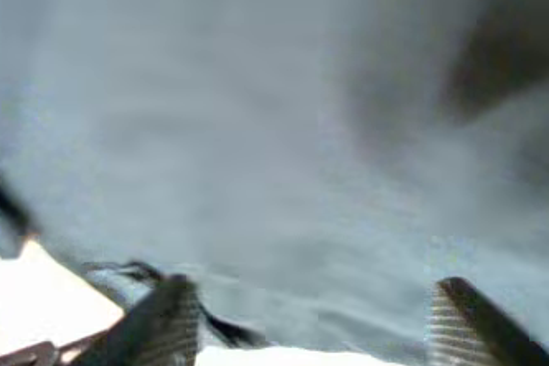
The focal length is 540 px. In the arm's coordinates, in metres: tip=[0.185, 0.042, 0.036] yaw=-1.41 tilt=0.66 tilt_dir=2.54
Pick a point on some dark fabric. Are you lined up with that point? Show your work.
Dark fabric: pixel (348, 55)
Where the gripper would land if it went straight down: (415, 116)
Error right in the image ≈ -0.017 m
Error up in the image ≈ 0.011 m
Image right, in the arm's axes = (cos(yaw), sin(yaw)) = (cos(-1.41), sin(-1.41)) = (0.160, -0.987)
Image up, in the arm's axes = (-sin(yaw), cos(yaw)) = (0.987, 0.160)
Move = error right * image right + error up * image up = -0.017 * (0.160, -0.987) + 0.011 * (0.987, 0.160) = (0.008, 0.019) m
New position = tip + move = (0.185, 0.042) + (0.008, 0.019) = (0.193, 0.061) m
Length of the move = sqrt(0.008^2 + 0.019^2) = 0.021 m
Lined up (within 0.02 m)? 0.021 >= 0.02, so no
